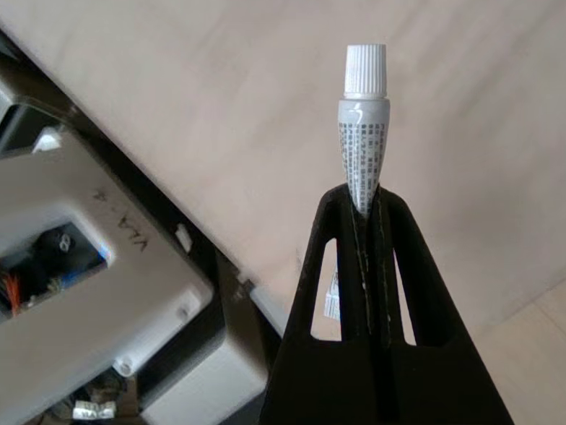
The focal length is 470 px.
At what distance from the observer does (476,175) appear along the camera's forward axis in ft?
0.53

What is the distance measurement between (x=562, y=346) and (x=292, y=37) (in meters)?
1.00

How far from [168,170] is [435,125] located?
0.12 meters

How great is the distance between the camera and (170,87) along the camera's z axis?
0.21 metres

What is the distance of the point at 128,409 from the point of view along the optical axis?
0.49 metres

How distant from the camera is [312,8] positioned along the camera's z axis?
6.74 inches

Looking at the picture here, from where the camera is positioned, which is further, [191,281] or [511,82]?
[191,281]

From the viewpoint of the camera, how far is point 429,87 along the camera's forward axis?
16.1 cm

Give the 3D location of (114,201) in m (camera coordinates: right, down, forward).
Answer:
(-0.141, -0.010, 0.404)

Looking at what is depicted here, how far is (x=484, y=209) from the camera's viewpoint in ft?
0.54

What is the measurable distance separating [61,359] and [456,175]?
25.3cm

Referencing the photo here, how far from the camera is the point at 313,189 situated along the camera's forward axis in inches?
7.58

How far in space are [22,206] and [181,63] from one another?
208 mm

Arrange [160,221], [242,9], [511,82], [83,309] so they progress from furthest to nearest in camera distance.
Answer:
[160,221] > [83,309] > [242,9] > [511,82]

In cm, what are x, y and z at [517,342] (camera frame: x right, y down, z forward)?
(50.9, 28.1, 96.4)

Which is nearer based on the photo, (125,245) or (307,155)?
(307,155)

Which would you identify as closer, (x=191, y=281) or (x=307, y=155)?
(x=307, y=155)

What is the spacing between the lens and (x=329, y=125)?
0.18 metres

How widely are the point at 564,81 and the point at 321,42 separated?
0.09 meters

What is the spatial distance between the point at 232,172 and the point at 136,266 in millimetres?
200

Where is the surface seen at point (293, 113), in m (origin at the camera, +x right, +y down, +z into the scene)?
(0.004, -0.040, 0.187)

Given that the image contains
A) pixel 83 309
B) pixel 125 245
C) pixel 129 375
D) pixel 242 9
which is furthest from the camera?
pixel 129 375

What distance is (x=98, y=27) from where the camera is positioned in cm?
21.5
